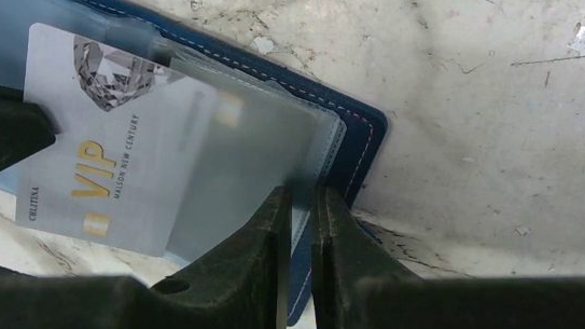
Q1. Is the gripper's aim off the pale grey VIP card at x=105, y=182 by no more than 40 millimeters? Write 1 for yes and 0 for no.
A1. 0

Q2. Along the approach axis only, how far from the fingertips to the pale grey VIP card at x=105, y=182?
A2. Roughly 0.9 centimeters.

